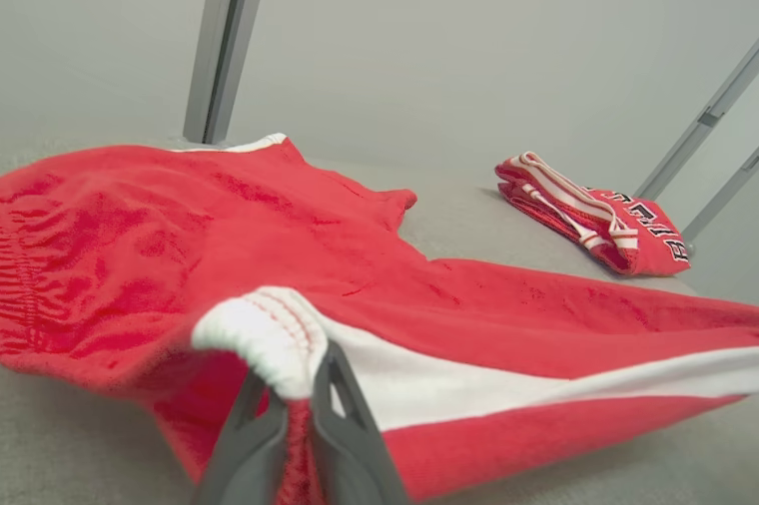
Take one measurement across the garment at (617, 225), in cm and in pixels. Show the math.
Physical size ≈ 22.9 cm
Endpoints: (512, 157), (684, 269)
Apparent size = sqrt((684 - 512)^2 + (269 - 157)^2) = 205 px
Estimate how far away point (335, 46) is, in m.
0.68
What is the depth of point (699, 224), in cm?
108.4
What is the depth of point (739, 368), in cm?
21.7
